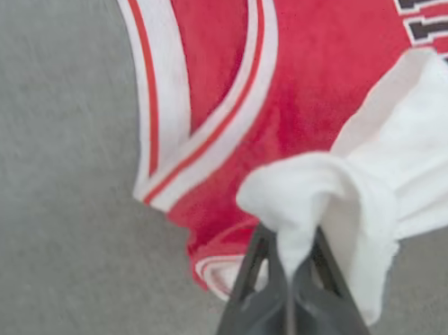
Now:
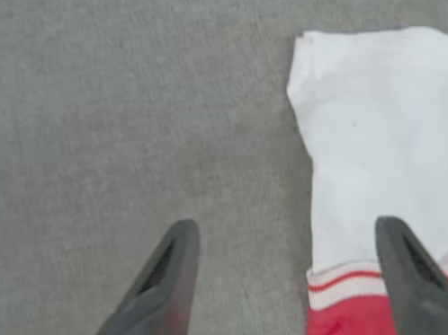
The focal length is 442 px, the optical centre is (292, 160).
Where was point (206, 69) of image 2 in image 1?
out of view
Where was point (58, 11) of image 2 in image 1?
out of view
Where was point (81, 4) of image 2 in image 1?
out of view
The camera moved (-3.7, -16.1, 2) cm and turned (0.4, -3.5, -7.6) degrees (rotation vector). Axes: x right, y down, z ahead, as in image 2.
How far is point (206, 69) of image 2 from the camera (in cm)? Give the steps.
Match in image 1: out of view, so can't triangulate
Depth by eye ≈ 23.6 cm
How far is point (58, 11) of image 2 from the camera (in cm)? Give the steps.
Match in image 1: out of view, so can't triangulate
Depth by eye ≈ 24.6 cm
